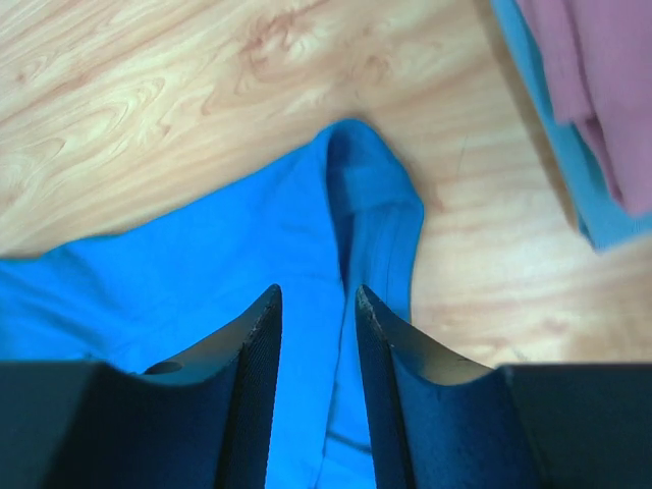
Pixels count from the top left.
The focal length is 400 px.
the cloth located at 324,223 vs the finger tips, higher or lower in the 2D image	higher
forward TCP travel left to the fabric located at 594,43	4.1 cm
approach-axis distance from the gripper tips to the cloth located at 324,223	6.3 cm
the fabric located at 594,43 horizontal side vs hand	right
